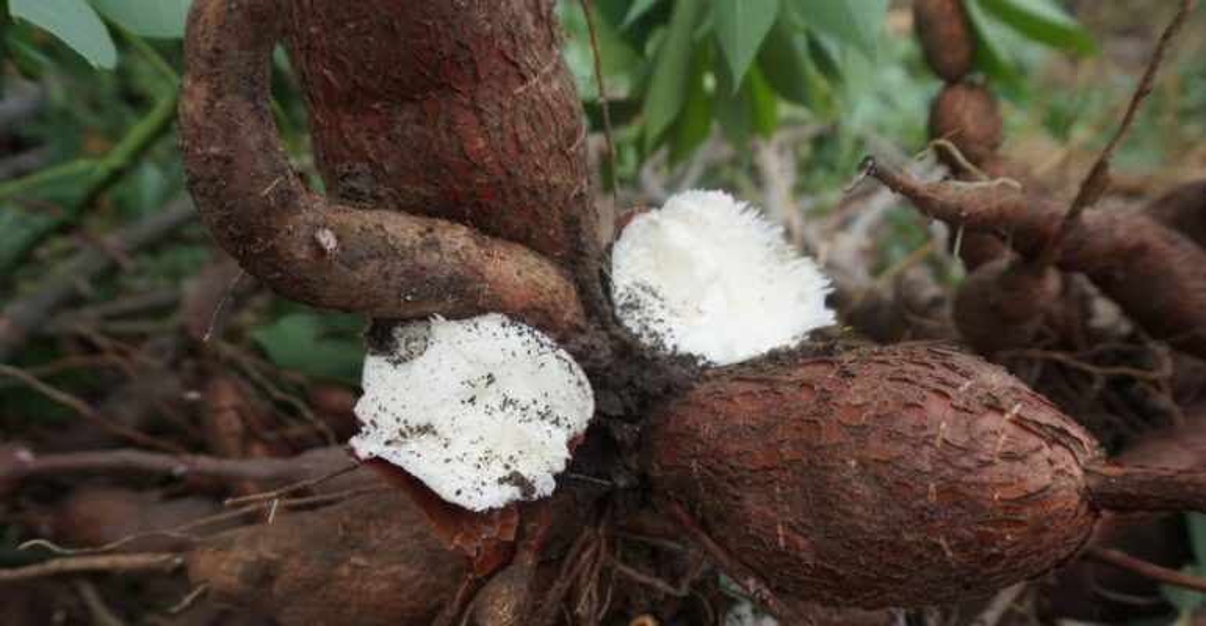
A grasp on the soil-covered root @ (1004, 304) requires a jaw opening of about 4.8 centimetres.
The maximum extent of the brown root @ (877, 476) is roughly 14.8 centimetres.
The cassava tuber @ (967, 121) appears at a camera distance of 58.7 centimetres.
